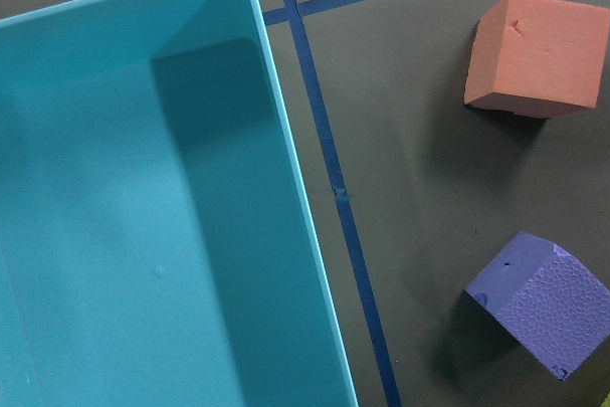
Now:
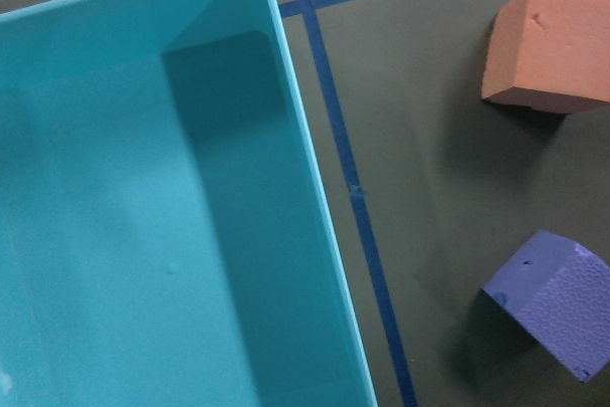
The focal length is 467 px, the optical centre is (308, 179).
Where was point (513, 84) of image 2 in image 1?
[493, 90]
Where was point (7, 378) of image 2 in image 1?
out of view
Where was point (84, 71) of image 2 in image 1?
[73, 77]
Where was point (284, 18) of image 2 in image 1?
[269, 26]
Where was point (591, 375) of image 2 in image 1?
[569, 373]
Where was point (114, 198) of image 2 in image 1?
[102, 203]
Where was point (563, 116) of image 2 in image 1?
[543, 120]
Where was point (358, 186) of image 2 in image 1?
[343, 189]
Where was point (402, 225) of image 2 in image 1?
[387, 228]
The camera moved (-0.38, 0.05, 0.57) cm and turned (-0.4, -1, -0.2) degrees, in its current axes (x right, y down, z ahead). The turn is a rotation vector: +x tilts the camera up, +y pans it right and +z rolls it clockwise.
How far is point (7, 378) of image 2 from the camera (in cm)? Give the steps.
In image 1: out of view, so can't triangulate
Estimated depth: about 32.0 cm
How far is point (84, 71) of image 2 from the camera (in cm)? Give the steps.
In image 1: (73, 77)
Lens distortion: small
With the camera's turn undone = (73, 77) rotated by (0.4, 1, 0.2) degrees = (83, 74)
Disparity in y = 74 - 71 = 3 px, too small to triangulate
Estimated depth: about 33.3 cm
